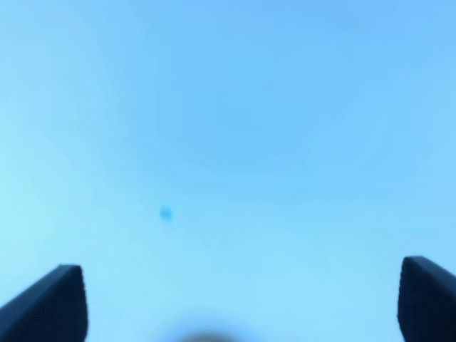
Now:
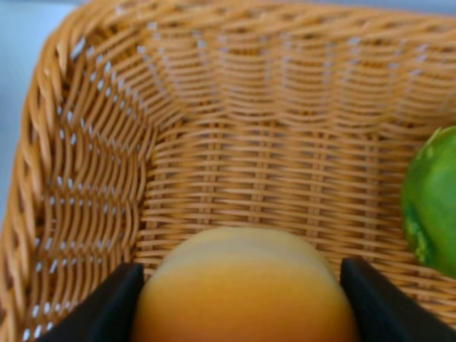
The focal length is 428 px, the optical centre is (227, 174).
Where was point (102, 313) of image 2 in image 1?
on the gripper
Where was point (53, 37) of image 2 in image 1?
out of view
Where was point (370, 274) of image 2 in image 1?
on the gripper
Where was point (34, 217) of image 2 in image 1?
out of view
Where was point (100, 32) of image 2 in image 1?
out of view
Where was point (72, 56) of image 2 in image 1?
out of view
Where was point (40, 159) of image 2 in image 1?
out of view
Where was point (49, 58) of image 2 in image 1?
out of view
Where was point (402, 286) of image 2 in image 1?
on the gripper
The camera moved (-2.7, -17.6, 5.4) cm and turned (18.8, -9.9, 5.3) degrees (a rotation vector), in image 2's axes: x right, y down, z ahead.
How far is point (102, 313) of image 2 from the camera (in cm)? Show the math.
Match in image 1: it moves with the camera, so can't triangulate
Depth by eye ≈ 9.4 cm
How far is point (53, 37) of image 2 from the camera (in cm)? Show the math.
Match in image 1: out of view, so can't triangulate
Depth by eye ≈ 16.4 cm
